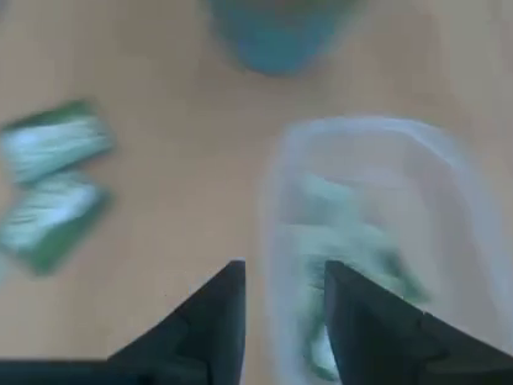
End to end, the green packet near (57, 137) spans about 5 cm.
